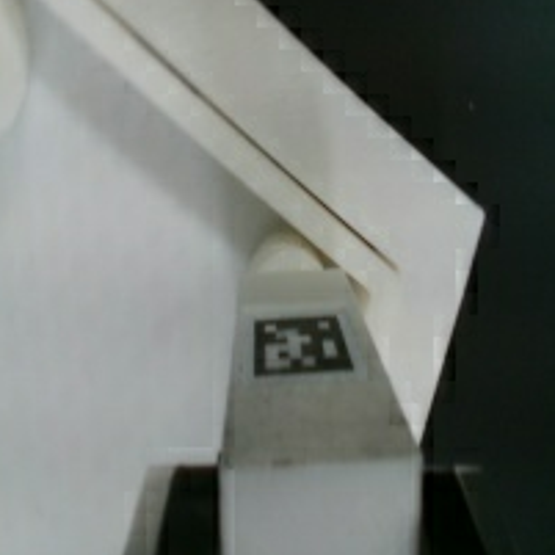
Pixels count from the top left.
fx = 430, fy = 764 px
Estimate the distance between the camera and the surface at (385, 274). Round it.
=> approximately 5 inches
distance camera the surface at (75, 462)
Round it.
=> approximately 6 inches
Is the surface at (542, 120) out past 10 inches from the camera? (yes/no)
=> no
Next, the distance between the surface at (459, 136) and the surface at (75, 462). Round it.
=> approximately 6 inches
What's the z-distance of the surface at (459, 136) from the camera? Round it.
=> approximately 6 inches
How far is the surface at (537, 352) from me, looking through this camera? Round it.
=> approximately 7 inches
